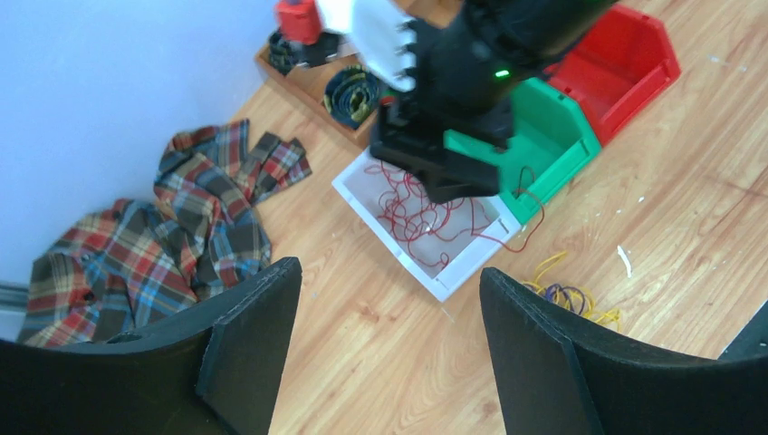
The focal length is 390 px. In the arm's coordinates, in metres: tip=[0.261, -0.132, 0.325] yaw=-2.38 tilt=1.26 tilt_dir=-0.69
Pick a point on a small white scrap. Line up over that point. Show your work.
Small white scrap: at (622, 254)
Spot straight below the gripper: (487, 338)
Offset right in the picture ≈ 0.146 m
Offset up in the picture ≈ 0.083 m
Picture right, in the arm's axes = (cos(yaw), sin(yaw)) = (cos(-2.38), sin(-2.38)) = (-0.724, -0.690)
Picture up, in the arm's axes = (-sin(yaw), cos(yaw)) = (0.690, -0.724)
Move = offset right · picture right + offset up · picture up = 0.146 · (-0.724, -0.690) + 0.083 · (0.690, -0.724) = (-0.048, -0.161) m
New position = tip + move = (0.261, -0.132) + (-0.048, -0.161) = (0.213, -0.293) m
Distance to move = √((-0.048)² + (-0.161)²) = 0.168 m
Lined up already (within 0.02 m)? 0.168 ≥ 0.02, so no
